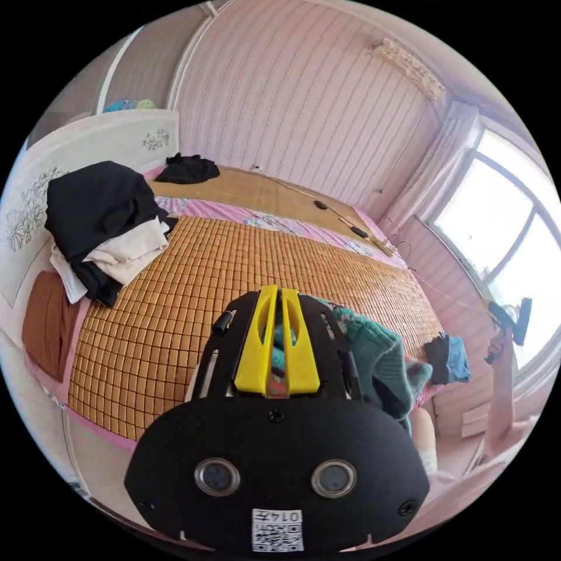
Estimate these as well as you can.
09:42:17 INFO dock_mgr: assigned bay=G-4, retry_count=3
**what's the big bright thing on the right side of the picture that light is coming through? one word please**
window

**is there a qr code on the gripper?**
yes, there is

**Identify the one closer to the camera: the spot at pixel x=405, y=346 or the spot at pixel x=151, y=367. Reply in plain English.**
Depth-wise, of the spot at pixel x=405, y=346 and the spot at pixel x=151, y=367, the nearer is the spot at pixel x=151, y=367.

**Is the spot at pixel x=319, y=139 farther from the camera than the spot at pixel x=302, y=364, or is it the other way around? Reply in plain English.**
Of the pair the spot at pixel x=319, y=139 and the spot at pixel x=302, y=364, the one farther out is the spot at pixel x=319, y=139.

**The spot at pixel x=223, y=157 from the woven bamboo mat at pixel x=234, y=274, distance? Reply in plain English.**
The Euclidean distance from the spot at pixel x=223, y=157 to the woven bamboo mat at pixel x=234, y=274 measures 1390 millimeters.

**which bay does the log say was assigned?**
the assigned bay is G-4.

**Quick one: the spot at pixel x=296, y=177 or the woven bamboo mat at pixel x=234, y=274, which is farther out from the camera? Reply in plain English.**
When the woven bamboo mat at pixel x=234, y=274 and the spot at pixel x=296, y=177 are compared by camera distance, the farther is the spot at pixel x=296, y=177.

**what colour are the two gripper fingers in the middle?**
bright yellow

